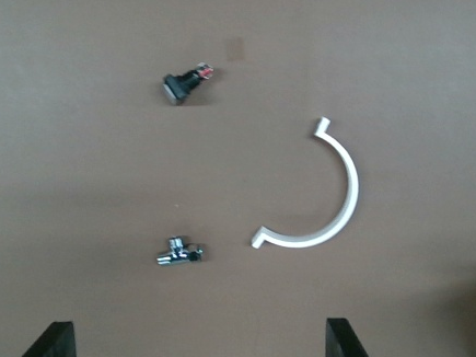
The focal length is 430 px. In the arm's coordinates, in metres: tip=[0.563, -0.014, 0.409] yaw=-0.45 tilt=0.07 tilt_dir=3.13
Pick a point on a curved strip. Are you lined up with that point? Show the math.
Curved strip: pixel (293, 241)
Where the gripper would land: (243, 178)
Gap right in the picture ≈ 0.068 m
Gap up in the picture ≈ -0.086 m
Picture right, in the arm's axes = (cos(yaw), sin(yaw)) = (cos(-0.45), sin(-0.45)) = (0.900, -0.435)
Picture up, in the arm's axes = (-sin(yaw), cos(yaw)) = (0.435, 0.900)
Move = gap right * picture right + gap up * picture up = 0.068 * (0.900, -0.435) + (-0.086) * (0.435, 0.900) = (0.024, -0.107) m
Goal = tip + move = (0.563, -0.014) + (0.024, -0.107) = (0.587, -0.121) m
Distance to move = sqrt(0.024^2 + (-0.107)^2) = 0.110 m
Lined up (within 0.02 m)? 0.110 >= 0.02, so no
